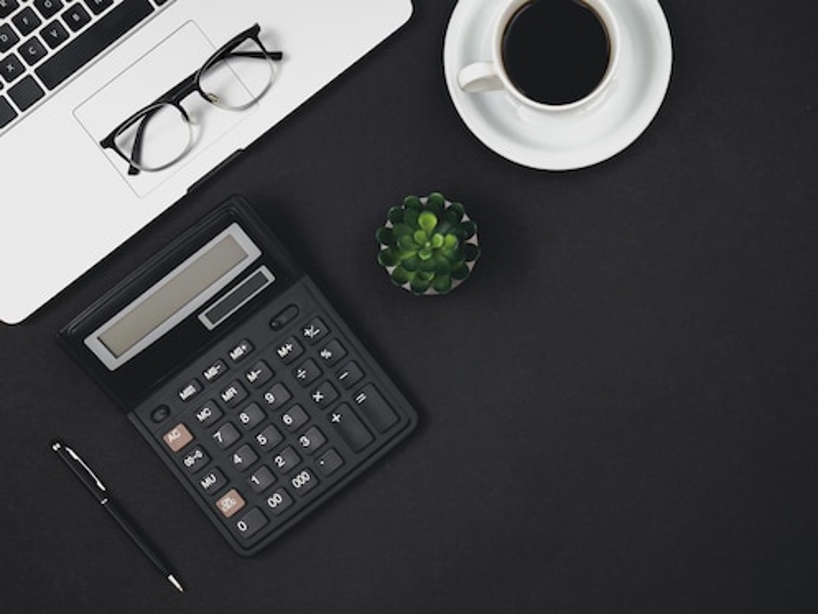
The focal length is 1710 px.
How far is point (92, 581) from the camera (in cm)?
121.6
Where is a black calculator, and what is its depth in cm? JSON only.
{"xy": [242, 377], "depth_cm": 118.4}
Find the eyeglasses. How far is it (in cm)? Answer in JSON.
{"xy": [213, 84], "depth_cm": 117.9}
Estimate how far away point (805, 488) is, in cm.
121.7
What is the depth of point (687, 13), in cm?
119.9
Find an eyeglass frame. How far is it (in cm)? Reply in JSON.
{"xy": [185, 93], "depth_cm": 117.3}
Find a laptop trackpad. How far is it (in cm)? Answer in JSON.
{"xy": [145, 93], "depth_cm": 118.2}
